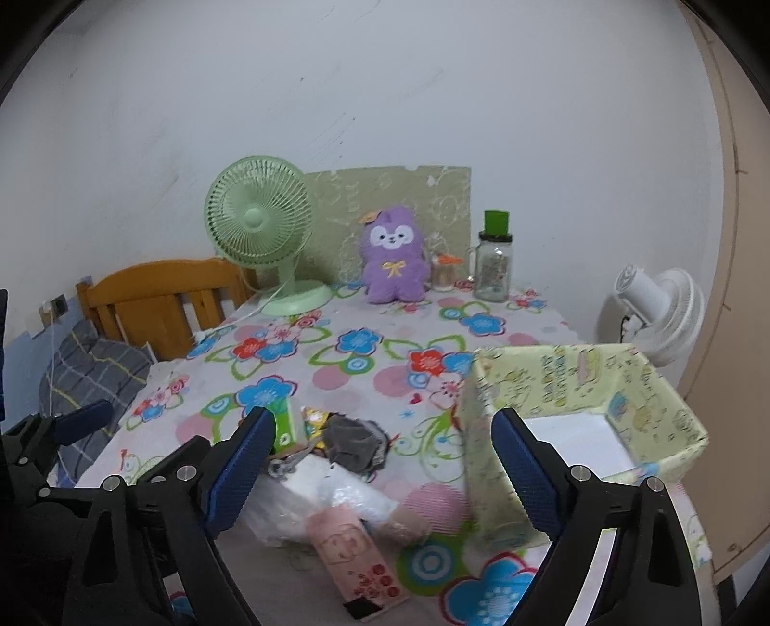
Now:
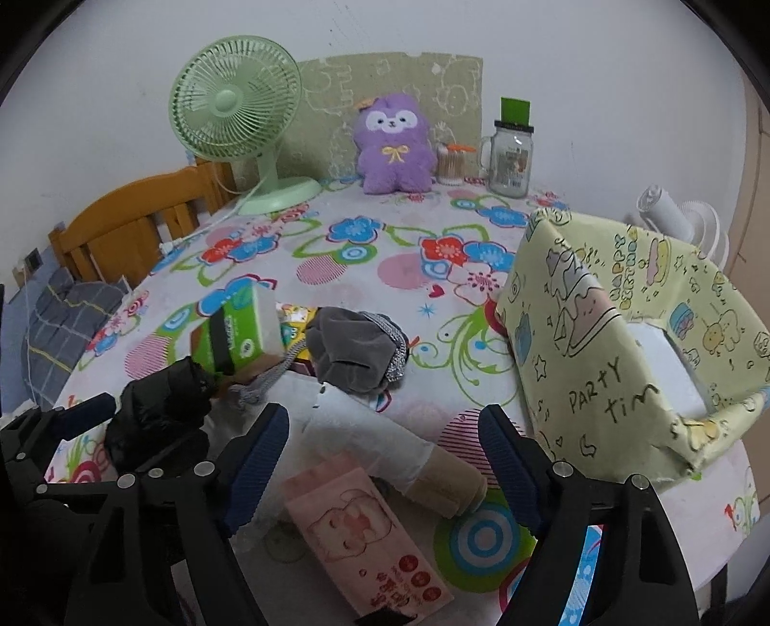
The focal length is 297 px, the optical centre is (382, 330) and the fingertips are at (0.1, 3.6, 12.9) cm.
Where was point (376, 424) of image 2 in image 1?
[363, 488]
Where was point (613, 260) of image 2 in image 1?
[542, 374]
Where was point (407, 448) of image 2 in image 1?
[381, 503]
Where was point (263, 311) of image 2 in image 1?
[294, 416]
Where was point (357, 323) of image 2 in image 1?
[354, 428]
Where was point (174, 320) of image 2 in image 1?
[216, 406]
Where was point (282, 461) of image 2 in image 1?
[305, 507]
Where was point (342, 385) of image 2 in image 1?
[344, 465]
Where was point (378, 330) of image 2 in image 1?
[367, 433]
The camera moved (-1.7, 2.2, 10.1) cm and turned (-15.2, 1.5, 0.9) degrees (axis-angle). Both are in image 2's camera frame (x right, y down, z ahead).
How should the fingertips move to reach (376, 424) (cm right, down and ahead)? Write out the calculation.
Same point in image 1: (363, 488)
Lens distortion: too large to triangulate
Depth ≈ 13.7 cm
Right of the camera ≈ -0.3 cm
Down from the camera ≈ 4.5 cm
From the fingertips = (right, down, depth) - fingertips = (-0.3, 4.5, 13.7) - (0.1, 3.6, 12.9) = (-0.4, 0.9, 0.8) cm
Between the fingers? maybe
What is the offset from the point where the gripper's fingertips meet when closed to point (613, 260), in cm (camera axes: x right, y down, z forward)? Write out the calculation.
Same point in image 1: (542, 374)
Lens distortion: too large to triangulate
Depth ≈ 15.9 cm
Right of the camera ≈ 16.4 cm
Down from the camera ≈ -5.0 cm
From the fingertips = (right, down, depth) - fingertips = (16.4, -5.0, 15.9) - (0.1, 3.6, 12.9) = (16.3, -8.6, 3.0) cm
Between the fingers? no
